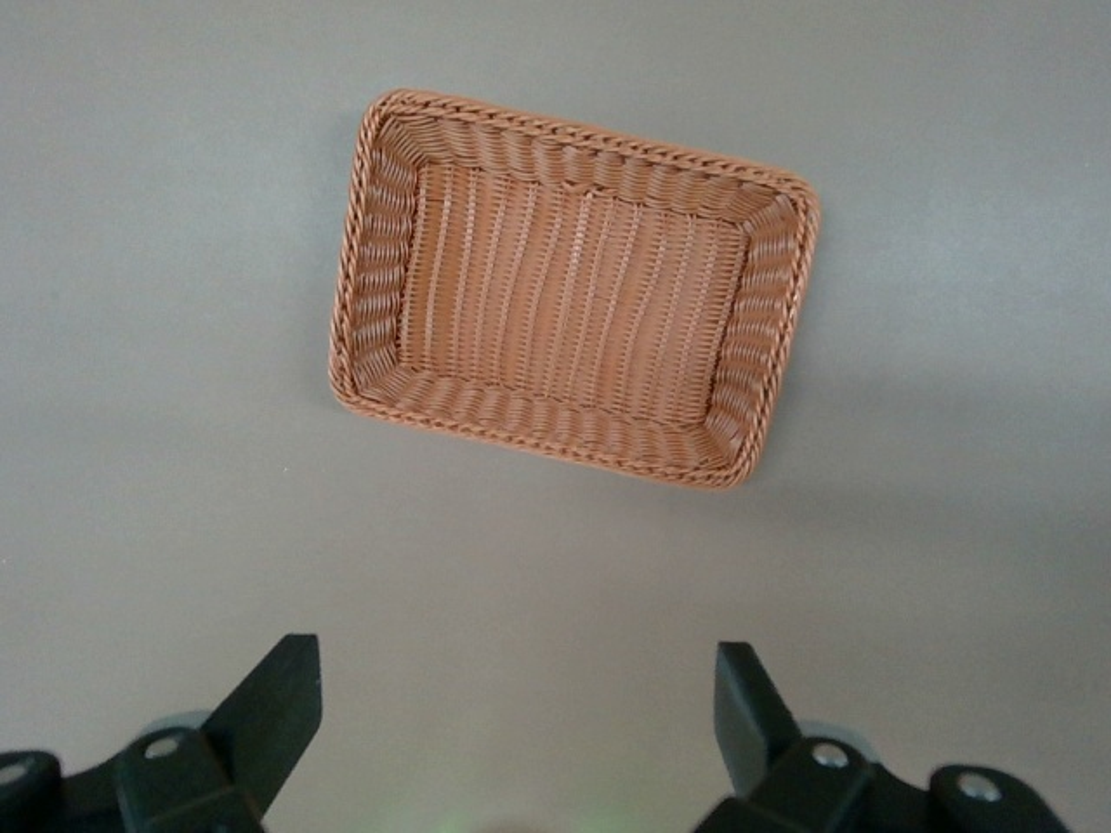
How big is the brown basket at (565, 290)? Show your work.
Actual span ≈ 34.3 cm
Edge pixels: (344, 241), (790, 339)
Apparent span = √((790 - 344)² + (339 - 241)²) = 457 px
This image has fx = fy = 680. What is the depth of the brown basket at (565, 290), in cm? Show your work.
Distance from the camera = focal length × actual span / apparent span = 680 × 34.3 / 457 = 51.0 cm
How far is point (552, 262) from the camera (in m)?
0.559
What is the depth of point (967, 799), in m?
0.093
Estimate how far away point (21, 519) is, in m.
0.626
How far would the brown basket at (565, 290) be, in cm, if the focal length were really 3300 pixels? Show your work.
Distance from the camera = focal length × actual span / apparent span = 3300 × 34.3 / 457 = 247.7 cm
